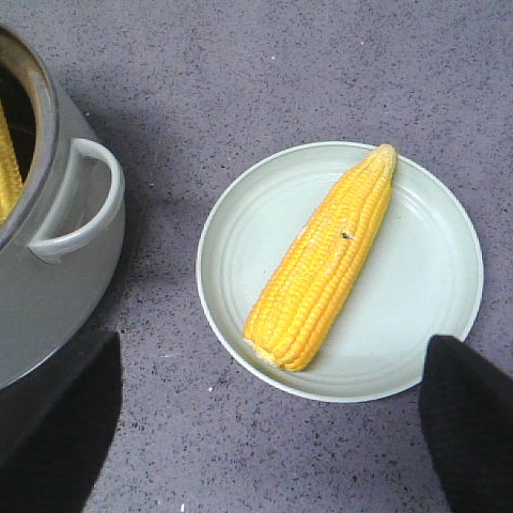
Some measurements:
Query: If the wrist turned the camera away from the plate seen at [418, 288], would it be turning right or left?
Result: left
Query: Relative to the plate seen at [418, 288], is steering to the right a move toward or away from it?
Result: toward
